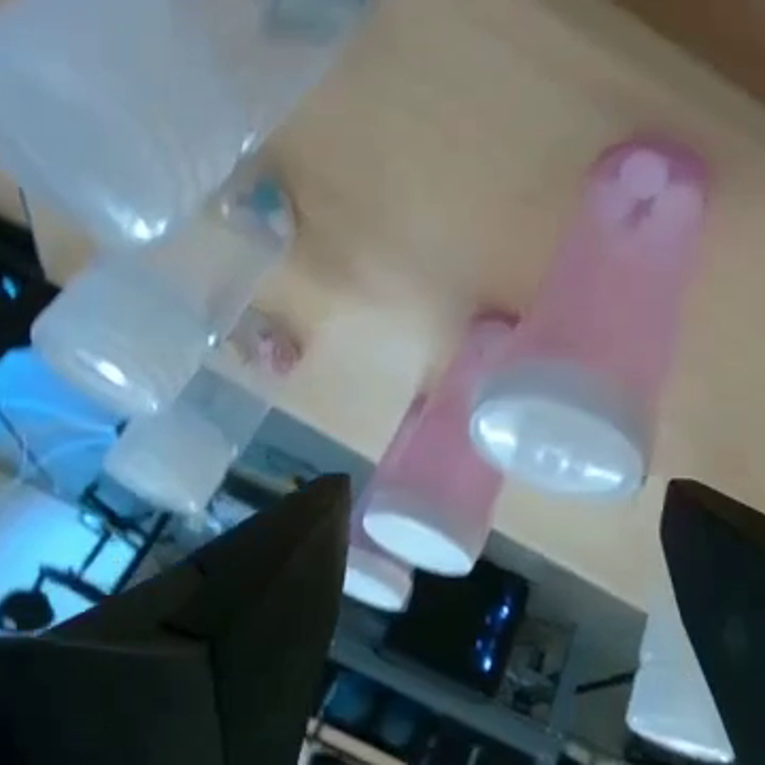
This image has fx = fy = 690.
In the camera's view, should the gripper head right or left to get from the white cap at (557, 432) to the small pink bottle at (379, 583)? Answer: left
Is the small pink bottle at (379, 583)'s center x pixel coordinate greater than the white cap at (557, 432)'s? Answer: no
